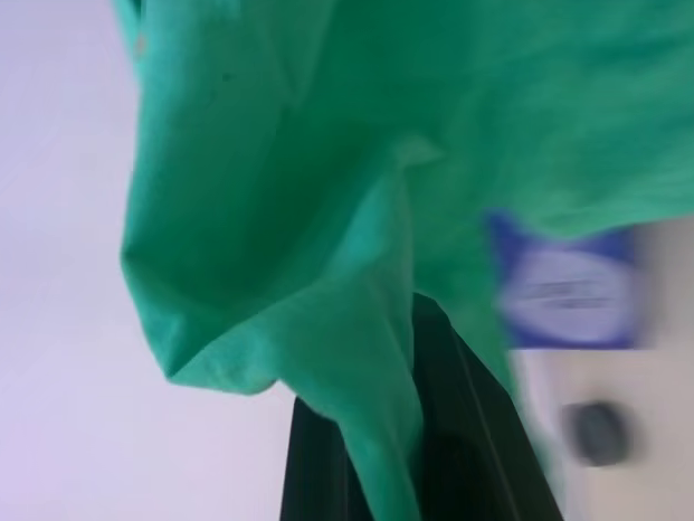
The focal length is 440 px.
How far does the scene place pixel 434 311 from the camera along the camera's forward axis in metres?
0.07

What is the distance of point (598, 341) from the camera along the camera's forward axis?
42.3 centimetres

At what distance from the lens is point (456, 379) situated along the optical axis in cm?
6.5

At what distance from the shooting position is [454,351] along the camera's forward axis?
68mm
